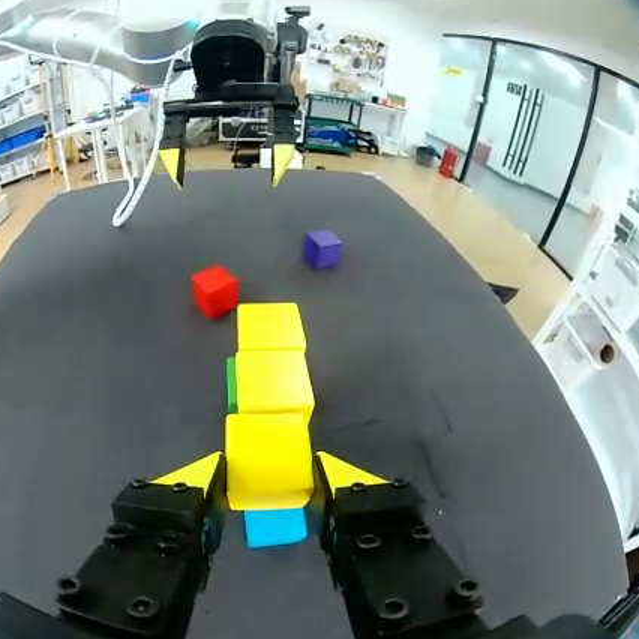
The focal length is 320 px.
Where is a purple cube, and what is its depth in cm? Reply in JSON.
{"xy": [323, 248], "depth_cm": 31.7}
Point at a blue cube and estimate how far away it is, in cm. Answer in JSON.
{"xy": [273, 528], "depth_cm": 13.7}
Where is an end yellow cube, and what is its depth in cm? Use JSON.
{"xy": [269, 456], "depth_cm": 10.2}
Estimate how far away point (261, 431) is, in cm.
10.9
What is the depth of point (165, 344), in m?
0.248
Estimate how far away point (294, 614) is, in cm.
12.7
